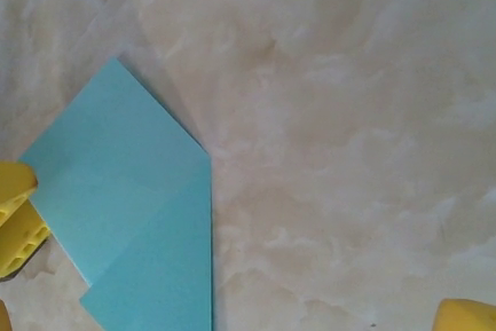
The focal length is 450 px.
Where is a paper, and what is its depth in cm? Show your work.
Pixel: (121, 198)
Opposite edges: (84, 307), (210, 196)
Span in the image = sqrt((210 - 84)^2 + (307 - 196)^2) = 168 px
Actual span: about 8.4 cm
Distance = focal length * actual span / span in the image = 450 * 8.4 / 168 = 22.5 cm
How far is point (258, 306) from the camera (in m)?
0.202
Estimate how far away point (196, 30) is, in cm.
24.6
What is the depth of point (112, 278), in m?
0.229
